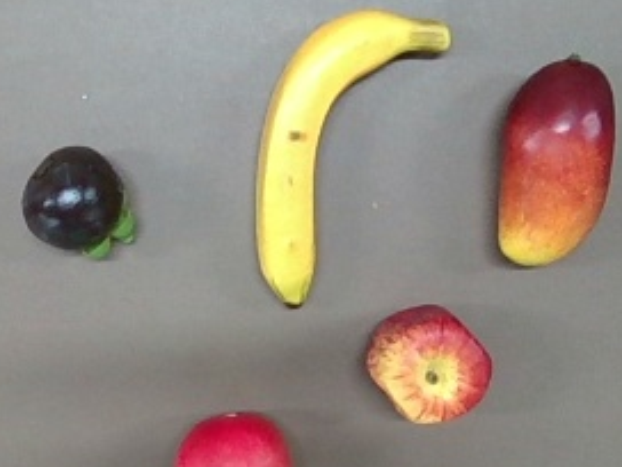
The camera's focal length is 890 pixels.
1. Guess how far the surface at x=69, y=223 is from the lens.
507 mm
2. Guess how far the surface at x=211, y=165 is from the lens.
561 mm
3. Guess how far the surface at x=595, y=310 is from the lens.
587 mm
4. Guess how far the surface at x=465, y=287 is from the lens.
580 mm
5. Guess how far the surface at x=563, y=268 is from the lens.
583 mm
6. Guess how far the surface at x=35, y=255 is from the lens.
558 mm
